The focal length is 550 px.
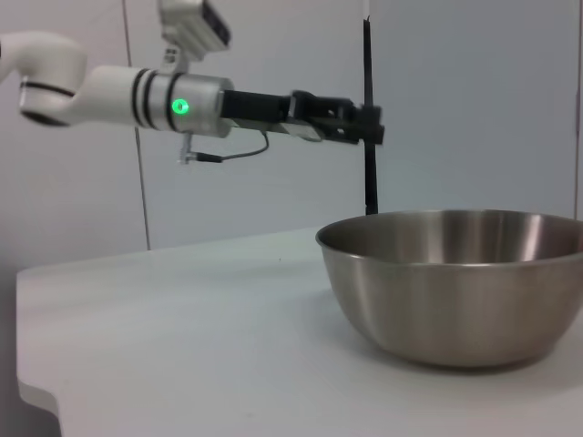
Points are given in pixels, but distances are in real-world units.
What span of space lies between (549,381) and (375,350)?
125 millimetres

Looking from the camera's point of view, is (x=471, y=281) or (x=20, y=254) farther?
(x=20, y=254)

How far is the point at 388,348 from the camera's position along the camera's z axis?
0.41 metres

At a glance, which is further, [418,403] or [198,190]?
[198,190]

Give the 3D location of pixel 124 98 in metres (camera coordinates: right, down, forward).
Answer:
(-0.162, -0.113, 0.520)

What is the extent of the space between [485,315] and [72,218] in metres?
0.63

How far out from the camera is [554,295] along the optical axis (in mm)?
356

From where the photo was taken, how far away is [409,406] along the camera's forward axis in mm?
349

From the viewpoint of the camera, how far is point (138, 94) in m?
0.52

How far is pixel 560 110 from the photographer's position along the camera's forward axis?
0.66 m

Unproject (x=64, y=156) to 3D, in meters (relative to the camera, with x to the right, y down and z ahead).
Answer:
(-0.326, -0.089, 0.777)

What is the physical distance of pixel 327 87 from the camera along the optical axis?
3.116 ft

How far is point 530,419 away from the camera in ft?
1.08

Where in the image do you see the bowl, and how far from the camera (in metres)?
(455, 288), 0.351 metres

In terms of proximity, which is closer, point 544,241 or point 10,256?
point 544,241

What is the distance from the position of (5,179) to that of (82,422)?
509 millimetres

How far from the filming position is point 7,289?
75.8cm

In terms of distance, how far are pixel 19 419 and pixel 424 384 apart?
63.7cm
